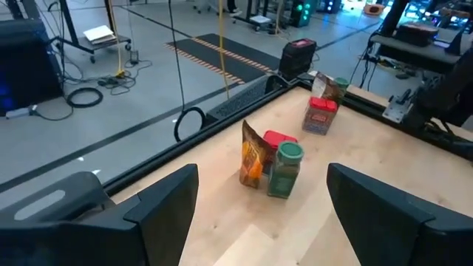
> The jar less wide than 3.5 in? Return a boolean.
True
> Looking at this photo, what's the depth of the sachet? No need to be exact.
The z-distance from the camera to the sachet is 17 in.
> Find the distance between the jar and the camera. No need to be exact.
The estimated depth of the jar from the camera is 16 in.
